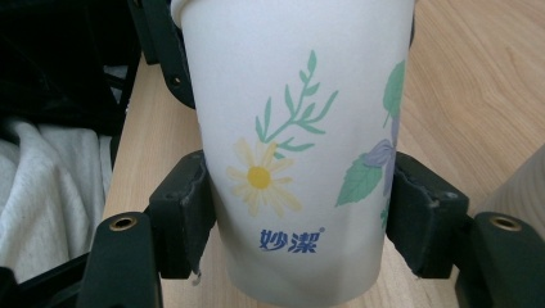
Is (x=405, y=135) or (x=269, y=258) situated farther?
(x=405, y=135)

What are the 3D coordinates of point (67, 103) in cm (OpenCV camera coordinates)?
(-23.2, -5.7, 31.5)

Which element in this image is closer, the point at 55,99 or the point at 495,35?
the point at 495,35

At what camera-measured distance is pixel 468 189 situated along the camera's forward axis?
175 millimetres

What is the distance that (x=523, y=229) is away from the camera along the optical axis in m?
0.061

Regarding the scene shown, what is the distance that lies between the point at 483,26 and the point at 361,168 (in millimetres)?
285

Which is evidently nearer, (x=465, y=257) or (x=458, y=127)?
(x=465, y=257)

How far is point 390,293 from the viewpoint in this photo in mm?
151

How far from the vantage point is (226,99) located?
64 millimetres

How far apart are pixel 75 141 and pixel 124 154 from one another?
9.4cm

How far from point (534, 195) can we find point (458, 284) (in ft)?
0.243

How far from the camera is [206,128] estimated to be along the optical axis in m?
0.074

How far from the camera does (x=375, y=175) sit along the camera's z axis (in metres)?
0.070

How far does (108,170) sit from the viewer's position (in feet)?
0.916

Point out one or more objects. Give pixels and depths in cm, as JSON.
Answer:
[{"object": "cup", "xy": [289, 128], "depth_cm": 6.2}]

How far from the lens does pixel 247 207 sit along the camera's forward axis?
0.240ft

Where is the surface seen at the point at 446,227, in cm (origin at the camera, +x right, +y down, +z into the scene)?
(4.2, 1.8, 6.7)

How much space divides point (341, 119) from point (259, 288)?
0.056 metres
